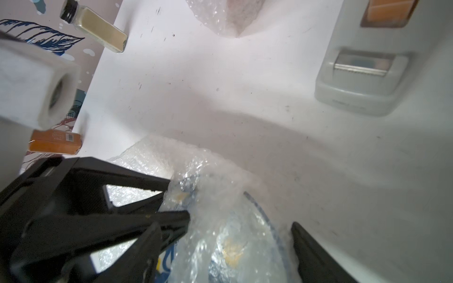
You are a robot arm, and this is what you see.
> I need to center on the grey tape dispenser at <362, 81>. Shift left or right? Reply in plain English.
Horizontally, the grey tape dispenser at <362, 81> is offset from the gripper to the right.
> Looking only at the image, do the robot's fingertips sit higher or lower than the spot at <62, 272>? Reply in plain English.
The robot's fingertips are higher in the image.
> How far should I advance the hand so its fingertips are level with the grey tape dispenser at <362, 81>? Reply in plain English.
The grey tape dispenser at <362, 81> lies ahead of the gripper tips, along the gripper axis, by 3.6 centimetres.
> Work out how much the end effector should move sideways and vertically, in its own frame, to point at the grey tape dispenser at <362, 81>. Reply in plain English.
In the gripper frame, pointing the fingers straight at the grey tape dispenser at <362, 81> calls for a shift of 8.0 centimetres to the right and 7.5 centimetres up.
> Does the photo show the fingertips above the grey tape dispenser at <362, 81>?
No.
